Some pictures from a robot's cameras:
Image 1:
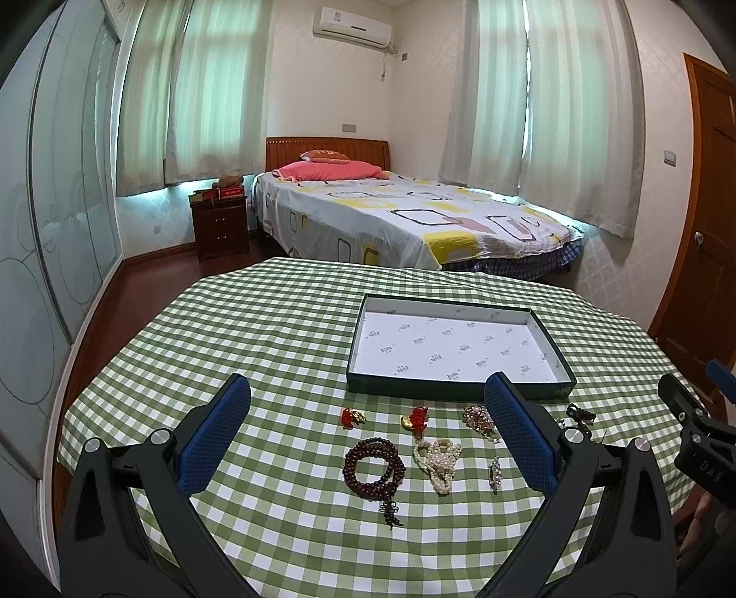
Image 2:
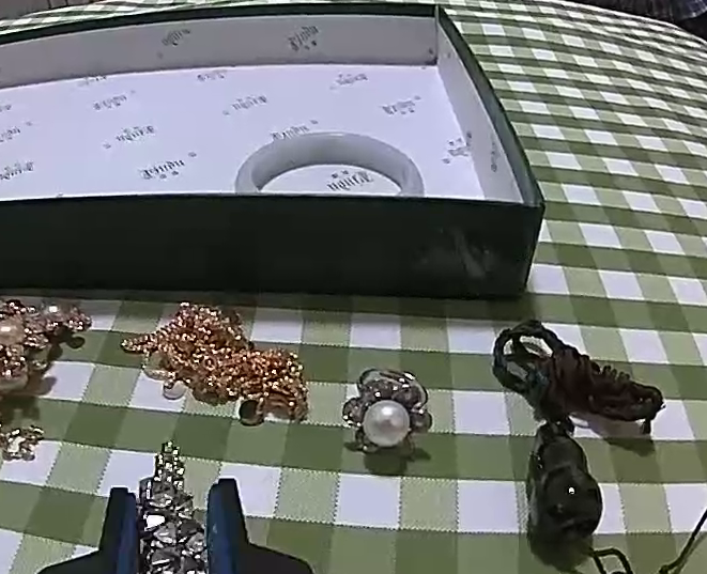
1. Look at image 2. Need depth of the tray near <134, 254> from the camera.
about 19.1 cm
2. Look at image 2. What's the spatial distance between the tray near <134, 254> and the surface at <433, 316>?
about 9.3 cm
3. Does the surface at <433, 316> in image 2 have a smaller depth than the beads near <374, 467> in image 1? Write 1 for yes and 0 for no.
1
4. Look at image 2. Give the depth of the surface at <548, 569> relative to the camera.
about 13.4 cm
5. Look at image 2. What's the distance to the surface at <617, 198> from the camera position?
about 26.0 cm
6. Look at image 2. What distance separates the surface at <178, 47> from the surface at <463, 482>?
about 29.8 cm
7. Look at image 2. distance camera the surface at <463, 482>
about 15.2 cm
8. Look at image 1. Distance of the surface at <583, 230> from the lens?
about 142.7 cm
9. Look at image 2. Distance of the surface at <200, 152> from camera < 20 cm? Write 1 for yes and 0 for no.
0
